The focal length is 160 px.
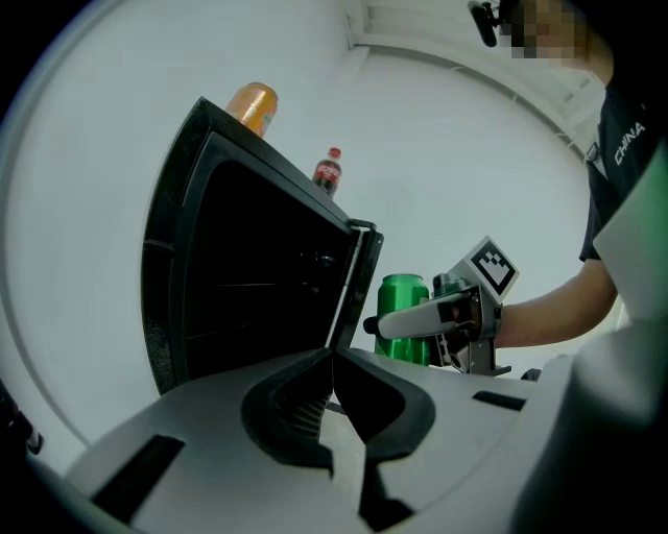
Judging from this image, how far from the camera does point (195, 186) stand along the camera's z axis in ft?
0.271

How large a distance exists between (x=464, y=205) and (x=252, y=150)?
847 mm

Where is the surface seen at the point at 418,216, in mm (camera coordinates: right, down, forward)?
(364, -222, 625)

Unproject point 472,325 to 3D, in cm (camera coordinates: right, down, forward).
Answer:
(14.8, 6.4, 13.2)

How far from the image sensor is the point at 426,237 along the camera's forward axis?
2.033ft

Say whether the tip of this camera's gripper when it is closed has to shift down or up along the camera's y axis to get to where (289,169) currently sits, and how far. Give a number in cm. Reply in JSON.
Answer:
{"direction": "up", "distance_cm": 16.1}

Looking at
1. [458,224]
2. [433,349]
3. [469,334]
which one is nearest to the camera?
[469,334]

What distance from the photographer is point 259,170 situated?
12.4 cm

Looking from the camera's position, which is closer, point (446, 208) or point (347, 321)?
point (347, 321)

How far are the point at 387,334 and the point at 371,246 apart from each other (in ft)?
0.871

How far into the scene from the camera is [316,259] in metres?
0.362

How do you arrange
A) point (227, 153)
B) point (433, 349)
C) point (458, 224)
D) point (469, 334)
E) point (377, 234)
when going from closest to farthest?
point (227, 153) < point (469, 334) < point (433, 349) < point (377, 234) < point (458, 224)

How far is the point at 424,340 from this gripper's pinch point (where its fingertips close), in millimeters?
103

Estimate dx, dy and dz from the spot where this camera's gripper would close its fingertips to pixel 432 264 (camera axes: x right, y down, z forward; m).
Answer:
(0.415, -0.065, 0.507)

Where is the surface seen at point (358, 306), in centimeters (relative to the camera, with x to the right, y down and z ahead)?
(6.1, 10.1, 39.4)

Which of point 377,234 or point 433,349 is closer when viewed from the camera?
point 433,349

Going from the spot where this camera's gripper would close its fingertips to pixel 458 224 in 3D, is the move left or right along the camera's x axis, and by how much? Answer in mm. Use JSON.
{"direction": "right", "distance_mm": 551}

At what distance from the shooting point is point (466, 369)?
12.6 centimetres

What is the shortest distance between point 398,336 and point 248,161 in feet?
0.681

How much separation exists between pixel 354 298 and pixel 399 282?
217 millimetres

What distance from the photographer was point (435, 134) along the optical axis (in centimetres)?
59.9

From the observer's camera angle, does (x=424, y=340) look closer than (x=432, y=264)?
Yes

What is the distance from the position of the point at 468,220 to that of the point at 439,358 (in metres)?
0.704

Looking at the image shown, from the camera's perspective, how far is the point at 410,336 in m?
0.130

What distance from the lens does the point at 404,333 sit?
0.435ft

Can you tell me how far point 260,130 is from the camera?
0.156 metres

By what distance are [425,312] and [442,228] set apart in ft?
2.133
